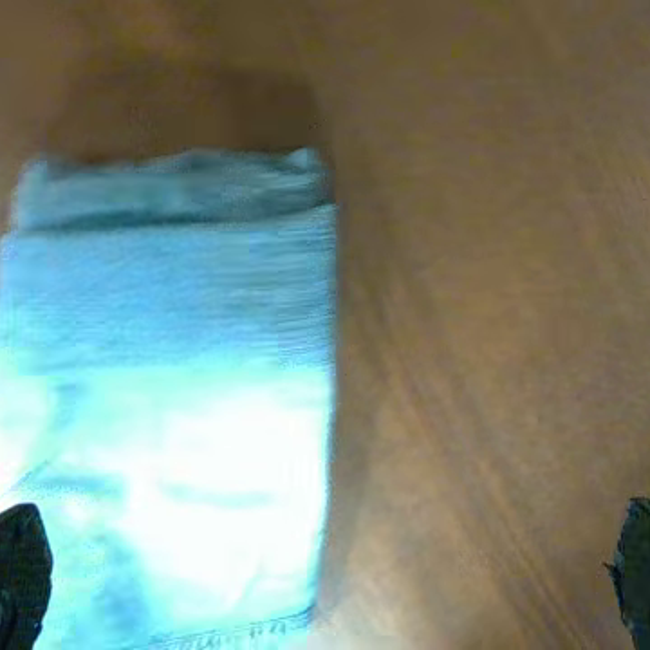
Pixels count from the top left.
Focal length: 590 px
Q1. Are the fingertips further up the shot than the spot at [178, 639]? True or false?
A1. True.

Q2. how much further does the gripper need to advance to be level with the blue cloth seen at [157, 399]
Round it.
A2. 15 centimeters in the pointing direction.

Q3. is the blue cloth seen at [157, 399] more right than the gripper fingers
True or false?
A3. false

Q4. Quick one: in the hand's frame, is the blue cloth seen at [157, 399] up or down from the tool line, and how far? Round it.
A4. It's 7 centimeters down.

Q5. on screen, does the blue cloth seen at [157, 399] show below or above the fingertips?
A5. The blue cloth seen at [157, 399] appears above the fingertips in the picture.

